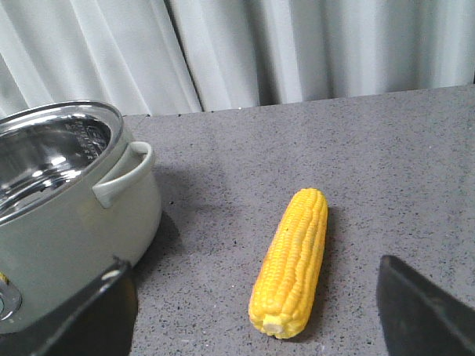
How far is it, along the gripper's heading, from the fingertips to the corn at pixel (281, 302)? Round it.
Estimated 14 cm.
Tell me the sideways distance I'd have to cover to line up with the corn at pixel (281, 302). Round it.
About 2 cm right.
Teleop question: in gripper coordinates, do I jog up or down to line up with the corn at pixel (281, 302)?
Go down.
